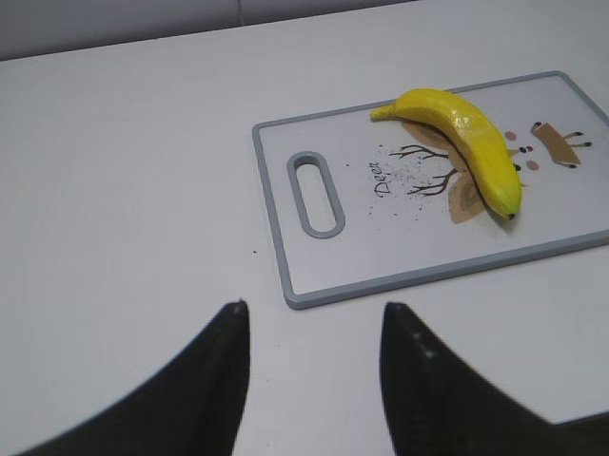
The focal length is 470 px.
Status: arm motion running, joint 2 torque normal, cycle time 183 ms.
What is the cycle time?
The cycle time is 183 ms.

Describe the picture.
A yellow banana lies on a grey-rimmed board with a branch-like print, on a white table, with two dark gripper fingers at the bottom edge.

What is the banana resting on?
The banana is on the grey-rimmed board.

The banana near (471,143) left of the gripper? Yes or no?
No

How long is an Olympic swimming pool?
50 metres

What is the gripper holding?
The gripper isn't holding anything.

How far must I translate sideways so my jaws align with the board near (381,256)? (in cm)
Right 5.9 centimetres

